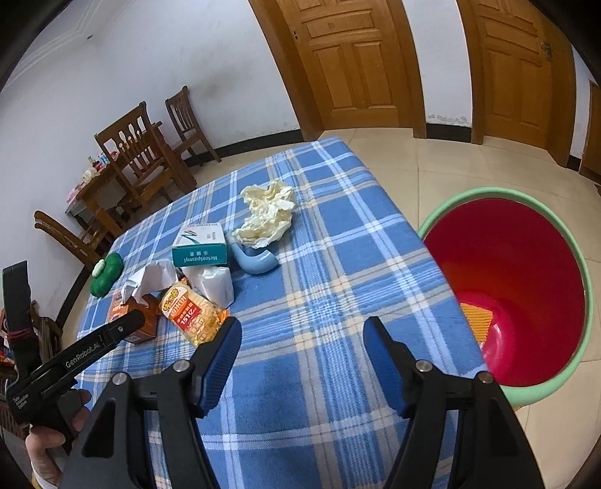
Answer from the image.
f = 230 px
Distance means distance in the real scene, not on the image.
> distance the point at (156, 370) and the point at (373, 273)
~224 millimeters
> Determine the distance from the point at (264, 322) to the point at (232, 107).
~2147 millimeters
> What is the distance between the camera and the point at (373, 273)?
~175 millimeters
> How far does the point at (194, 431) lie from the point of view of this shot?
~47 millimeters
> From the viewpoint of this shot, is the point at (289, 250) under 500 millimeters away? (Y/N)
Y
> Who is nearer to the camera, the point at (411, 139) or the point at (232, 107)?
the point at (411, 139)
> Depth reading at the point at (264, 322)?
~179 millimeters
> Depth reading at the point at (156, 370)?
~178 millimeters
